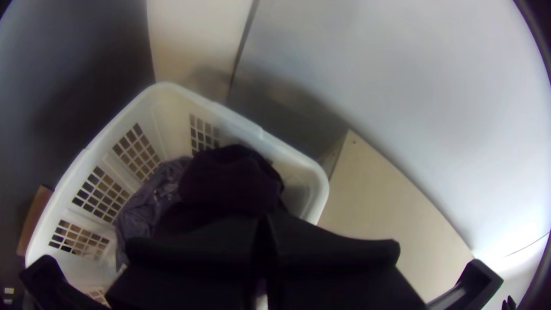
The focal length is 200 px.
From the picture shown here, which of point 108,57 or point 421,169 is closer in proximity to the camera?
point 421,169

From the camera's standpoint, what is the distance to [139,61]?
81.5 centimetres

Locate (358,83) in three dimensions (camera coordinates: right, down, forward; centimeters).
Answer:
(24.8, -19.3, 43.9)

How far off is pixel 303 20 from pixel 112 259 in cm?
81.0

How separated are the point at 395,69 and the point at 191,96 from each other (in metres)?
0.46

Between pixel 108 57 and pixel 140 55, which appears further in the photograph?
pixel 140 55

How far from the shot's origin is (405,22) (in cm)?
25.9

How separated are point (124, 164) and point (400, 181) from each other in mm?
656

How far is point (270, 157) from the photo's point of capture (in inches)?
14.05

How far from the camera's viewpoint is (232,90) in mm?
719

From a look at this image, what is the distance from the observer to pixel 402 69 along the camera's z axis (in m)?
0.34

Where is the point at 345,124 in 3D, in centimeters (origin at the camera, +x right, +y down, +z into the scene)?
(25.0, -10.3, 55.0)

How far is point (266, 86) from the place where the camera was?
619mm

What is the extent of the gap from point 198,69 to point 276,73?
1.227 ft

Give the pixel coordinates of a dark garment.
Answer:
(227, 177)

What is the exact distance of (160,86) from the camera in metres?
0.36

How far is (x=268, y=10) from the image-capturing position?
414mm
